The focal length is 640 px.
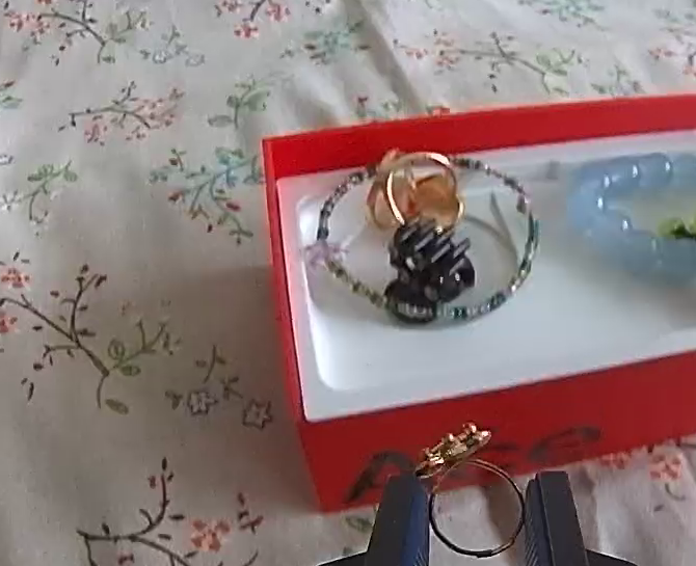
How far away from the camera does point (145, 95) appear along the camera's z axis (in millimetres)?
340

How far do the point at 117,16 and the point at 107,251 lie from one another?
16.6 cm

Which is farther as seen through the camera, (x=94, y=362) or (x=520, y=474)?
(x=94, y=362)

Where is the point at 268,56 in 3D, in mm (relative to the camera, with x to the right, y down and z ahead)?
(-40, -106, 352)

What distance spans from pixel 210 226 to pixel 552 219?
0.402ft

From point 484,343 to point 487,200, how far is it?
0.168 feet

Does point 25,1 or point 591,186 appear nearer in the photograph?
point 591,186

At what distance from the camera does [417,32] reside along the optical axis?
347 millimetres

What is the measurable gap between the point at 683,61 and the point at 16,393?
1.020ft

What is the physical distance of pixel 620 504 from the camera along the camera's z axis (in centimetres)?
20.1

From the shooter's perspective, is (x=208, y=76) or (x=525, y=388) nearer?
(x=525, y=388)

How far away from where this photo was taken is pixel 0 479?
0.698 ft

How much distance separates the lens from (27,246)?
26.9cm

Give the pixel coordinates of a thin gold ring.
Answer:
[478, 515]

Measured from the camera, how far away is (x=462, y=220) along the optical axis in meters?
0.219

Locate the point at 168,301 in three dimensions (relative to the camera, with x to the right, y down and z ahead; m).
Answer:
(-0.061, 0.006, 0.255)

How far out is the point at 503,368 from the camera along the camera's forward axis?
169 millimetres

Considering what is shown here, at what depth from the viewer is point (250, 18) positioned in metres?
0.370
